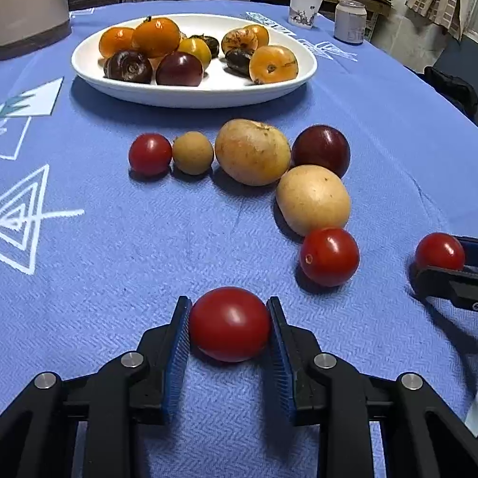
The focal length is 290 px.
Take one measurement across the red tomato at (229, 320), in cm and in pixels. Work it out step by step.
True span ≈ 3.0 cm
Endpoints: (229, 286), (229, 363)
Apparent span = 363 − 286 = 77 px
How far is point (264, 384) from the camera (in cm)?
11.3
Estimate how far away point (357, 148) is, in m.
0.232
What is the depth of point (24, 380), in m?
0.097
